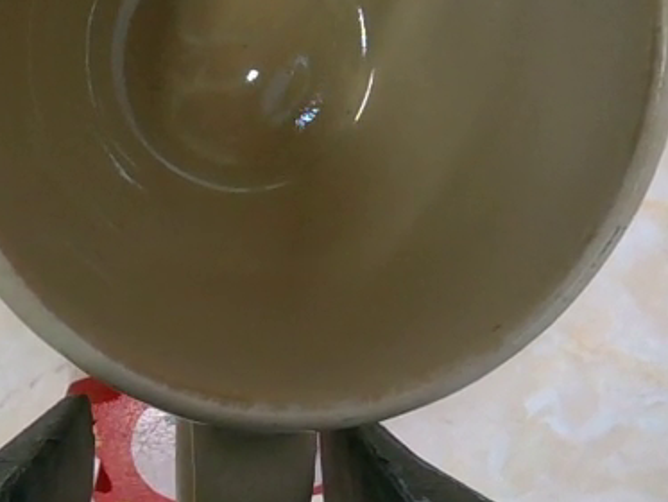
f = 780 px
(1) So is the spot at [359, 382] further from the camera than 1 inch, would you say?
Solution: Yep.
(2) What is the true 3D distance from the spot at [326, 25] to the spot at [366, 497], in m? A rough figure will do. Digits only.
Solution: 0.10
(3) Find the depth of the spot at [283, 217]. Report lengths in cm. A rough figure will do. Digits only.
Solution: 15
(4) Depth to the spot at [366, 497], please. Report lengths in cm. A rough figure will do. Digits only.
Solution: 10
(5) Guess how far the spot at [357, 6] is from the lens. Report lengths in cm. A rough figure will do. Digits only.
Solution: 15
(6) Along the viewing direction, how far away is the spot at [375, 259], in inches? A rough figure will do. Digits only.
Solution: 5
